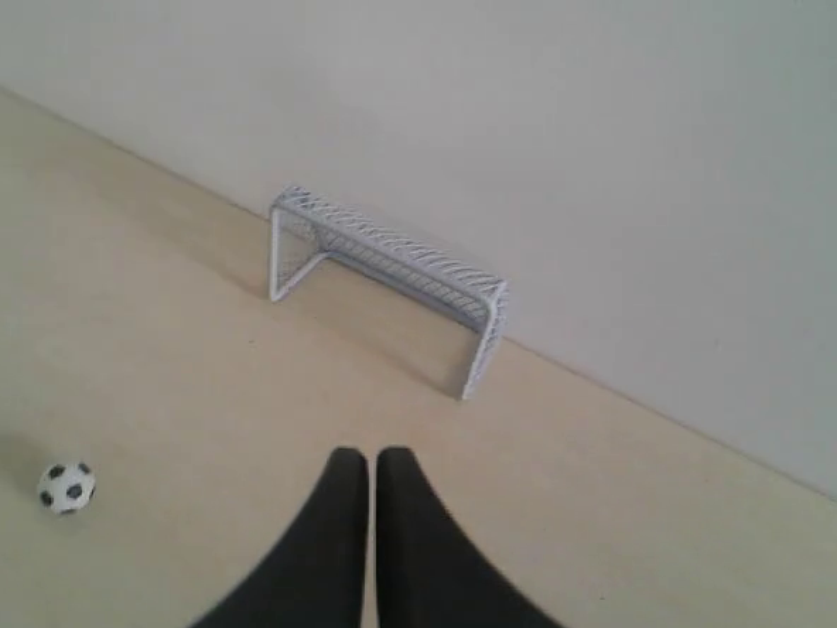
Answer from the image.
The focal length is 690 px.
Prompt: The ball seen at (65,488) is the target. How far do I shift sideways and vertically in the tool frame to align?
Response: left by 20.0 centimetres / down by 19.5 centimetres

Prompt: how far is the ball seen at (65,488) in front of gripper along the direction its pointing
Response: approx. 28.5 centimetres

